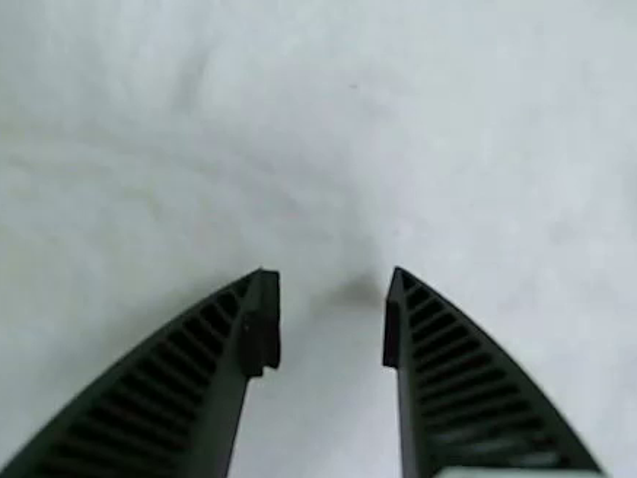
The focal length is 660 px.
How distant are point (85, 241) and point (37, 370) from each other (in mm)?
29

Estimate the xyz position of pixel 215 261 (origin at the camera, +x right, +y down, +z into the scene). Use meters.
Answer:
(-0.021, 0.005, 0.134)

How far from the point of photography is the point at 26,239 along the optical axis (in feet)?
0.440

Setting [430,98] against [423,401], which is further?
[430,98]

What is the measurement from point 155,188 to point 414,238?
0.053 metres

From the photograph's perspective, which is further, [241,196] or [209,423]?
[241,196]

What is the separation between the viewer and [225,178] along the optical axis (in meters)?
0.132

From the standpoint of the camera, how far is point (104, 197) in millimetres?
133

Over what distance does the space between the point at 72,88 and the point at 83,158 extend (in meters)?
0.014

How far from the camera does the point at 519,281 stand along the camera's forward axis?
0.437 ft

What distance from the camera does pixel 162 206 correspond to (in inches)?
5.23

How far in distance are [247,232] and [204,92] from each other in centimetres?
2.9

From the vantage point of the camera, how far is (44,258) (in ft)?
0.441

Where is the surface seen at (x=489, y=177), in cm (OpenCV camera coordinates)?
(3.4, -1.2, 13.1)

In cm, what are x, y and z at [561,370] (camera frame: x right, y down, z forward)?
(4.9, 2.6, 13.5)

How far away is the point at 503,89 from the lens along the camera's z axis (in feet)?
0.423

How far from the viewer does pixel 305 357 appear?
5.35 inches

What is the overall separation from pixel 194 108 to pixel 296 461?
0.245ft

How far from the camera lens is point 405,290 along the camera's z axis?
12.1 cm

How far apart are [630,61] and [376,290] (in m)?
0.067
